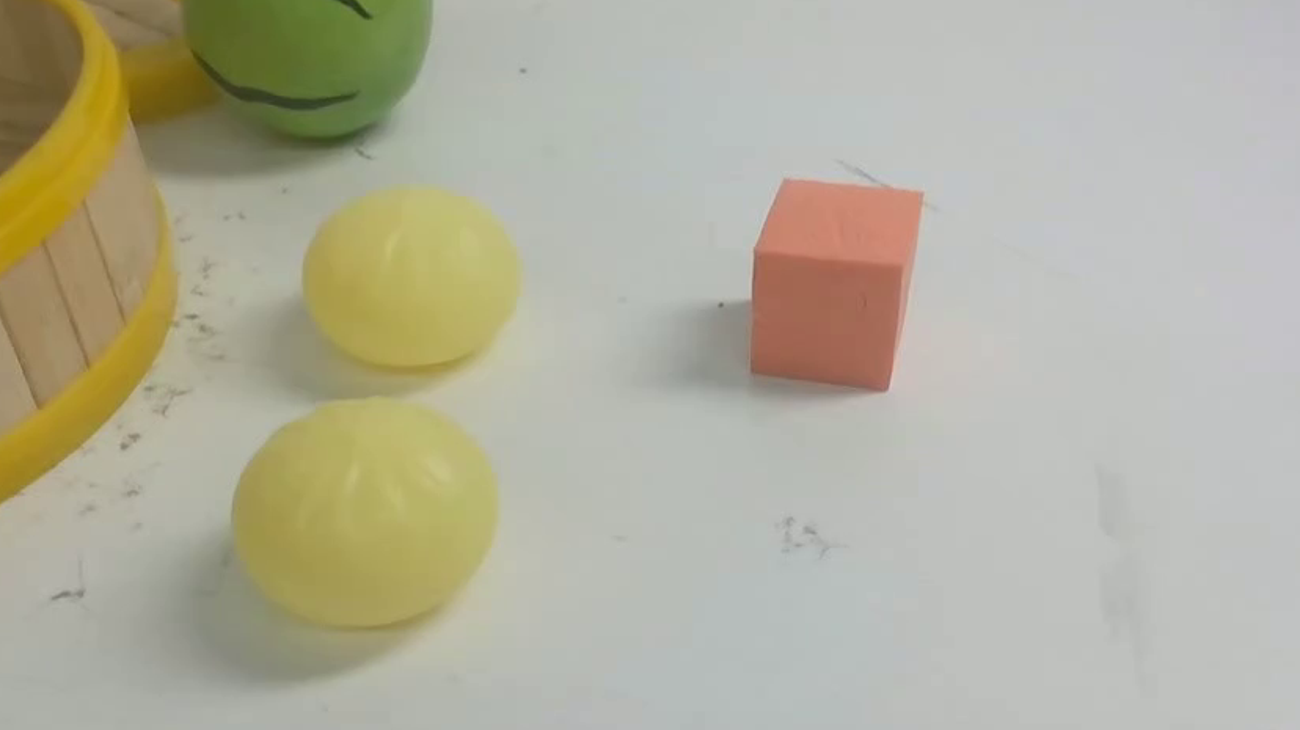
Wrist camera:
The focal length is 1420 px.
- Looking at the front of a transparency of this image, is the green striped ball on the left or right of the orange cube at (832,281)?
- left
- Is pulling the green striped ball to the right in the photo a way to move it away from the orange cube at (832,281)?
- no
